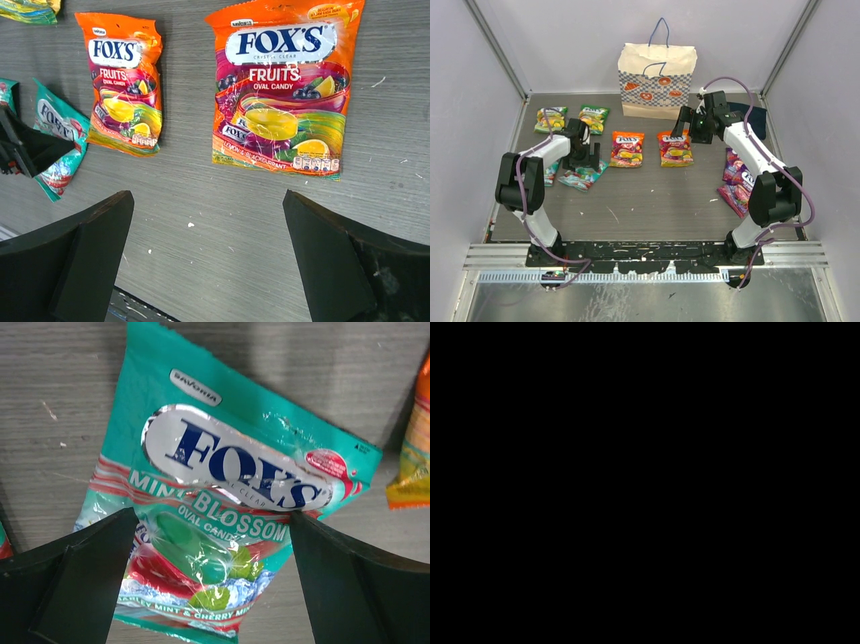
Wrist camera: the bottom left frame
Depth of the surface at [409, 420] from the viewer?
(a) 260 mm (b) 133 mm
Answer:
(b)
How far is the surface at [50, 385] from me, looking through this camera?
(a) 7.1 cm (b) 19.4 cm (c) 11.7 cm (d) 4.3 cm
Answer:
(c)
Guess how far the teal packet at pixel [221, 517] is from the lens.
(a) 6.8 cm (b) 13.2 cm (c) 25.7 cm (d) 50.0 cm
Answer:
(b)
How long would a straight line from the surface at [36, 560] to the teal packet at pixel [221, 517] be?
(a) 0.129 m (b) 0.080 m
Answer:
(b)
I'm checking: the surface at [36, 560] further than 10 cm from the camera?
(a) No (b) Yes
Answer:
(a)
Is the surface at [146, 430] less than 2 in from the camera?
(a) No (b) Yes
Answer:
(a)
